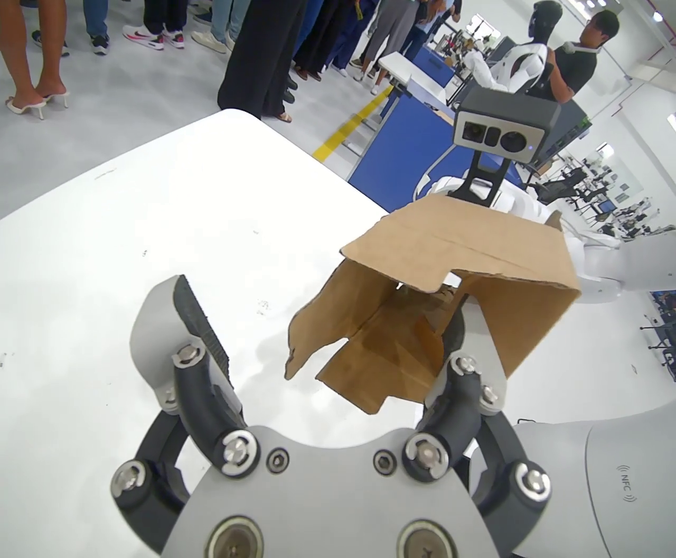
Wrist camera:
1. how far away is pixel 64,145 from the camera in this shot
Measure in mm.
Maybe 1043 millimetres.
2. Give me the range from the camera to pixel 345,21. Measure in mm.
I'd estimate 2196 millimetres.
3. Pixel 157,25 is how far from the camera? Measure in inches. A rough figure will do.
Close to 65 inches.
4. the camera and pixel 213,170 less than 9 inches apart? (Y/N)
N.
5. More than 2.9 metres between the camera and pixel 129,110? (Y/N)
N.
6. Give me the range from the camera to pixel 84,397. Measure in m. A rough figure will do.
It's about 0.23 metres away.
